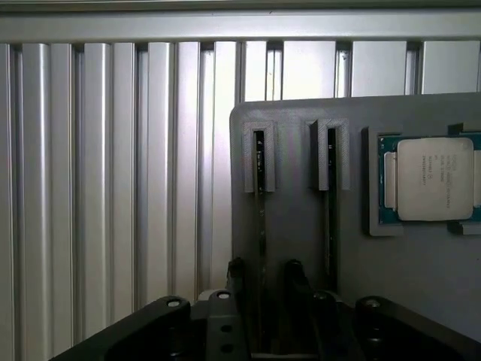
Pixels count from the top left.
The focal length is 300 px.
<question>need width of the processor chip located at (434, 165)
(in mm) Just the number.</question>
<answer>37</answer>
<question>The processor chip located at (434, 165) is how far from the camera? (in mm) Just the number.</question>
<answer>147</answer>
